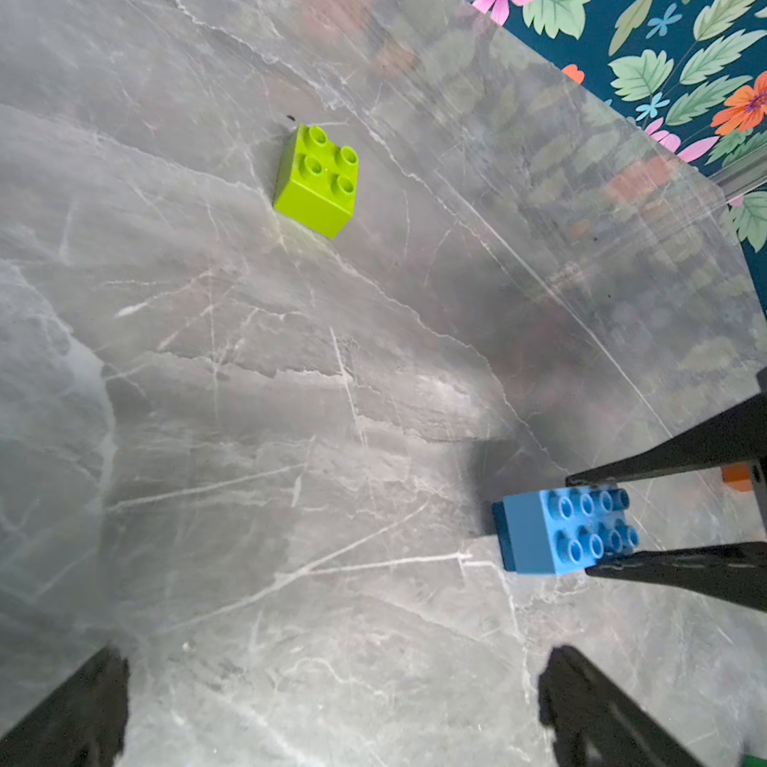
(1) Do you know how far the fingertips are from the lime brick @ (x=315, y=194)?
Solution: The lime brick @ (x=315, y=194) sits 171 millimetres from the gripper's fingertips.
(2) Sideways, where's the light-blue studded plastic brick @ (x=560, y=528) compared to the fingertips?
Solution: The lateral move that lines the hand up with the light-blue studded plastic brick @ (x=560, y=528) is 92 millimetres to the right.
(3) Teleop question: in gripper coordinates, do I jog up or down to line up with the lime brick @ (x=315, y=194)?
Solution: In the tool frame, pointing straight at the lime brick @ (x=315, y=194) requires the gripper to move up.
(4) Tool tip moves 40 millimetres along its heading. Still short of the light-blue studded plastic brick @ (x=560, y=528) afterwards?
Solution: yes
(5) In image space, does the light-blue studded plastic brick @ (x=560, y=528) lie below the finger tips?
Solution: No.
